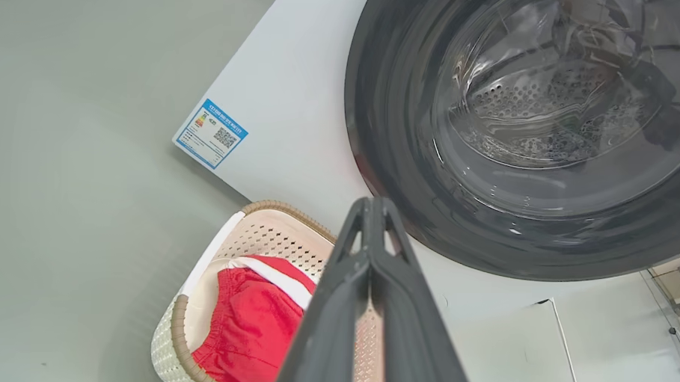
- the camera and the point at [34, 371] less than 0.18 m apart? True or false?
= False
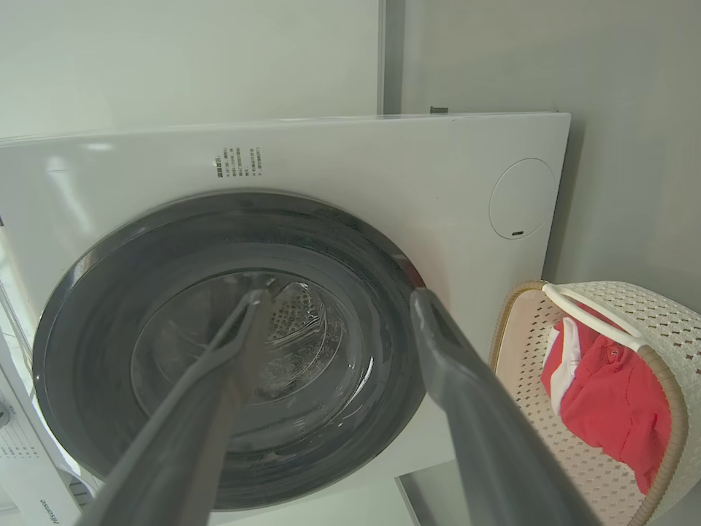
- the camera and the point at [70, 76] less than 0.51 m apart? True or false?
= False
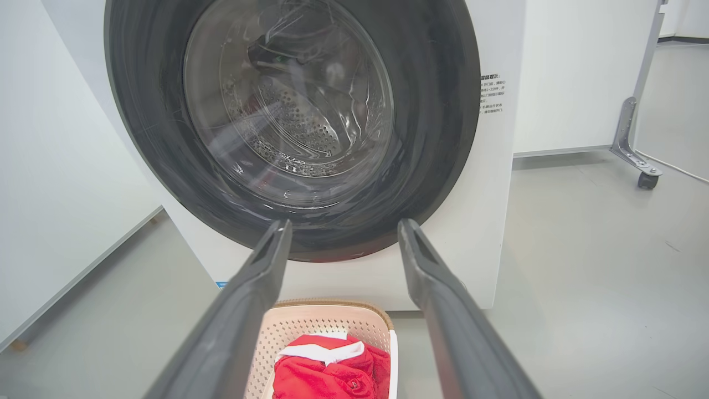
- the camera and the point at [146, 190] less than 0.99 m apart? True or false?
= False
